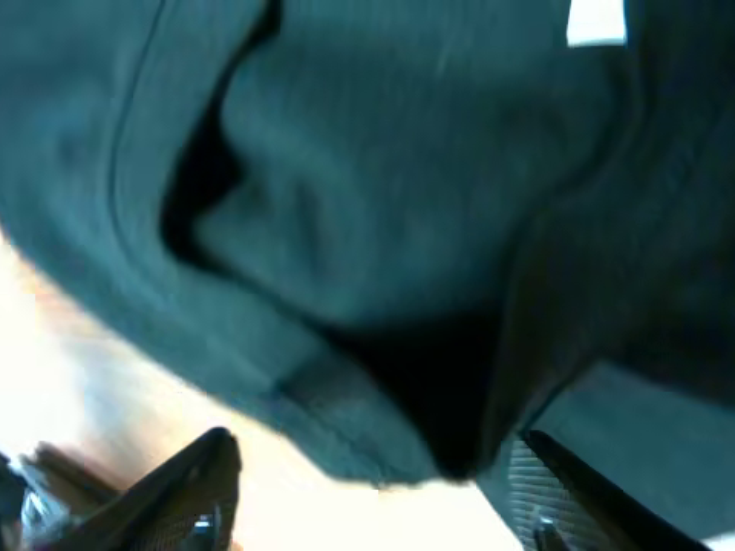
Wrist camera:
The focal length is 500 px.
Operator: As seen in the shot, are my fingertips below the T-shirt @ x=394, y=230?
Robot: yes
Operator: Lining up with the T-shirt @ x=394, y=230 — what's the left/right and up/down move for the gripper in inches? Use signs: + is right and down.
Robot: [+0.2, -1.6]
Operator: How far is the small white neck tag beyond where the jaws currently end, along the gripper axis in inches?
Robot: 0.7
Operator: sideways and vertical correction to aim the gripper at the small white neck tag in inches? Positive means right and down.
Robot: [+1.4, -2.9]
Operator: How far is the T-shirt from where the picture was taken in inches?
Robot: 3.6
